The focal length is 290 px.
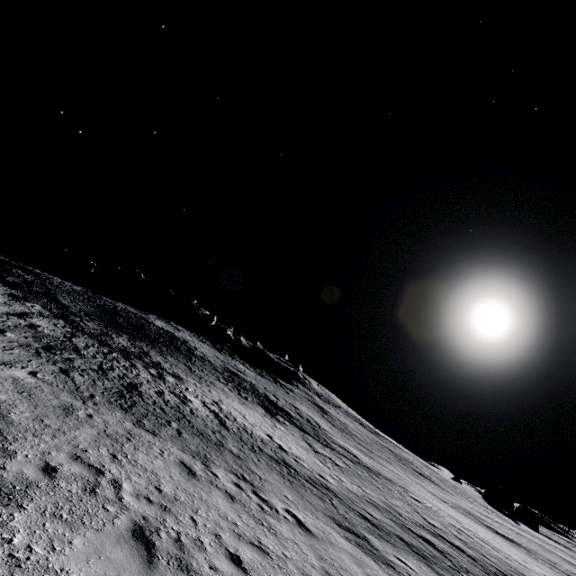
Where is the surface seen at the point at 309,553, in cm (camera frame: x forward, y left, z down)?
(749, -55, 690)

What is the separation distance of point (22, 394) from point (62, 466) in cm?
403

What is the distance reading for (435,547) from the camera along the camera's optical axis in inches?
544

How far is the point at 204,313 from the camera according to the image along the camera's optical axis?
74250 millimetres

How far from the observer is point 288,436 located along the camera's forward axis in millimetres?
22719

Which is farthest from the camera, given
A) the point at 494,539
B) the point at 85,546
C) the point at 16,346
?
the point at 494,539

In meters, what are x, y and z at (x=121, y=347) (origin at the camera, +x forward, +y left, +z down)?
(23.20, 13.45, 4.82)

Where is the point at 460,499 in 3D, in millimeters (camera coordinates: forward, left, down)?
(45375, -27154, 33251)

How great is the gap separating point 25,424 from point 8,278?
30.4 metres

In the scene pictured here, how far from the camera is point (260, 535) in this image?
23.6ft

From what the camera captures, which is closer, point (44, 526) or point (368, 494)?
point (44, 526)

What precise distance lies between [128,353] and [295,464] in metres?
15.3

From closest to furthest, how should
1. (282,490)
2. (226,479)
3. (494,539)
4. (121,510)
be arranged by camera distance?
(121,510), (226,479), (282,490), (494,539)

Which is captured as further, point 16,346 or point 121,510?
point 16,346

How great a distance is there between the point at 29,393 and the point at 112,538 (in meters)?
6.49

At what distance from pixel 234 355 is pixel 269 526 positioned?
161 ft

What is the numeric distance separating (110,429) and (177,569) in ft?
18.5

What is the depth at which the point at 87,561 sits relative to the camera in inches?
162

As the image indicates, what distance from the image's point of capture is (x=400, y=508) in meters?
18.3

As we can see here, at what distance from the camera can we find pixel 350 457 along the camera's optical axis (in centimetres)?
2800

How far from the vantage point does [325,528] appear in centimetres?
967

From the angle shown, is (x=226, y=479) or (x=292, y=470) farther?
(x=292, y=470)

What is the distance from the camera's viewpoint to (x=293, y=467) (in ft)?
50.3
